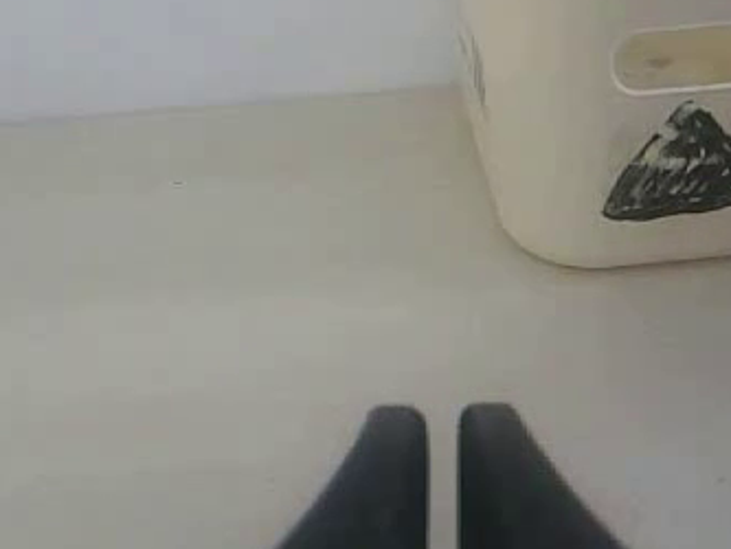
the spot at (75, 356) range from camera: 18.4 inches.
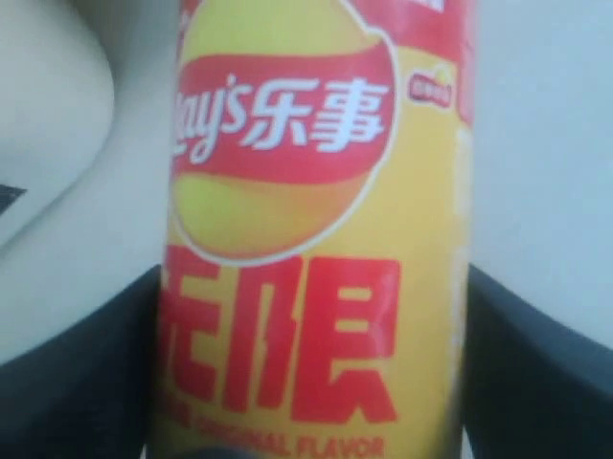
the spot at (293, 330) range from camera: 2.9 inches.
